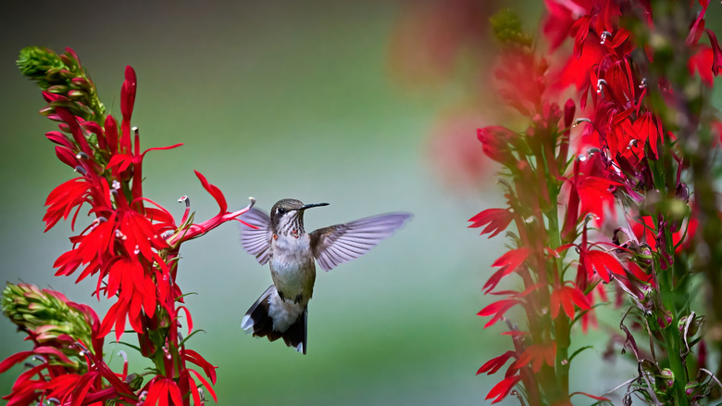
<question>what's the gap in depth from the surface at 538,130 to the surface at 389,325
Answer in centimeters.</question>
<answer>About 26.5 cm.</answer>
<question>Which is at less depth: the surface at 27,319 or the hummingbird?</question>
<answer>The surface at 27,319 is in front.</answer>
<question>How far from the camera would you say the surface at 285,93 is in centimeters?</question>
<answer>Approximately 61.2 cm.</answer>
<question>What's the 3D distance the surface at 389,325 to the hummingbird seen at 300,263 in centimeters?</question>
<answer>I get 15.1 cm.</answer>
